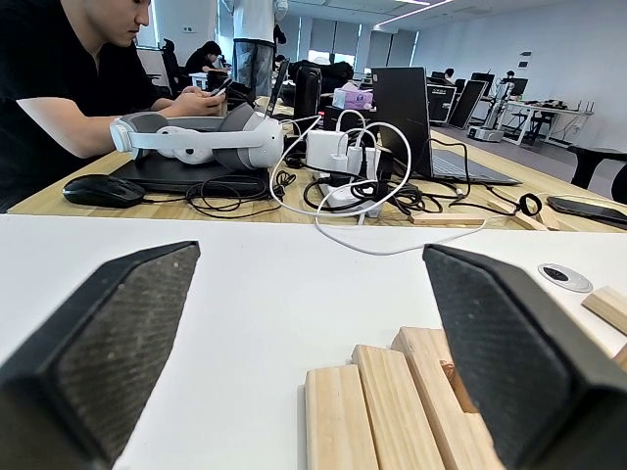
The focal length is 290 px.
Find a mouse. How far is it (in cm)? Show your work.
Pixel: (95, 190)
Endpoints: (103, 207), (106, 175)
Apparent size = √((106 − 103)² + (207 − 175)²) = 32 px
Actual size ≈ 4.7 cm
Distance = focal length × actual size / apparent size = 290 × 4.7 / 32 = 42.6 cm
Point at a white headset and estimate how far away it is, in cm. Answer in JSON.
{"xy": [196, 137], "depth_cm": 47.9}
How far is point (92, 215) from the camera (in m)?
0.393
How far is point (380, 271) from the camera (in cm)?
34.0
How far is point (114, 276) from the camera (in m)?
0.061
